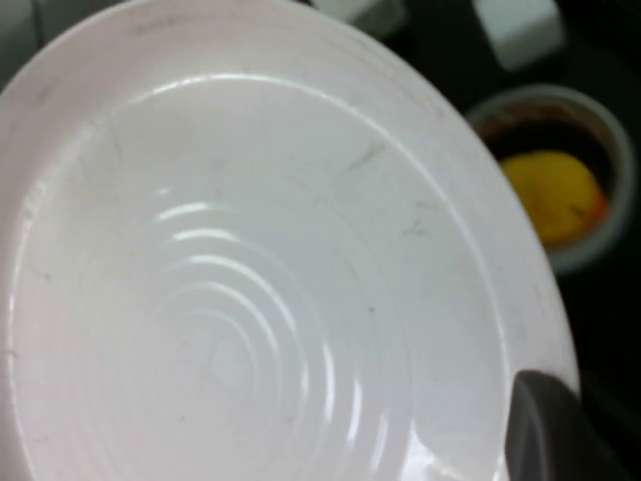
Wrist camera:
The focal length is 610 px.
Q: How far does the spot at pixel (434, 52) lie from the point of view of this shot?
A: Its depth is about 378 millimetres.
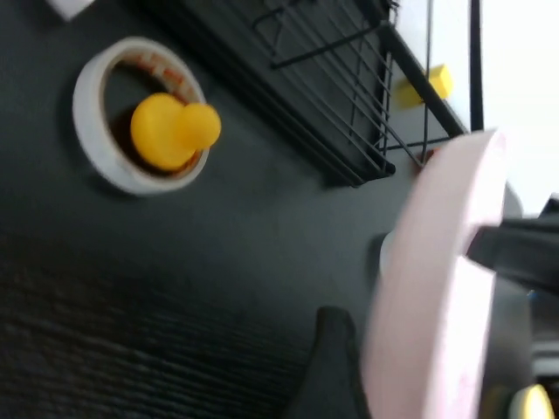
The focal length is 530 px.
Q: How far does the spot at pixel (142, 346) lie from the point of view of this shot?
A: Its depth is about 319 millimetres.
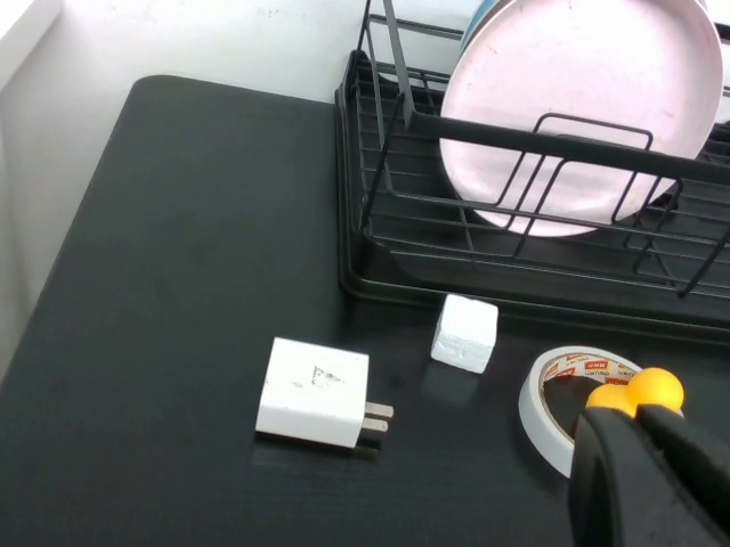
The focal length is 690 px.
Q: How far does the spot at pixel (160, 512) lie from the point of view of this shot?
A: Its depth is about 318 millimetres.
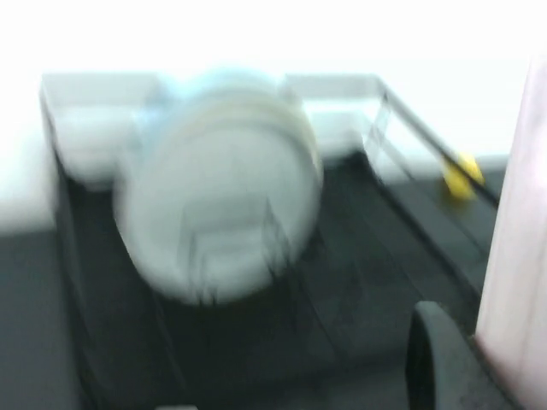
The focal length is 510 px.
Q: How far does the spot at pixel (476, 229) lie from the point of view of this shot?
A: Its depth is about 724 millimetres.
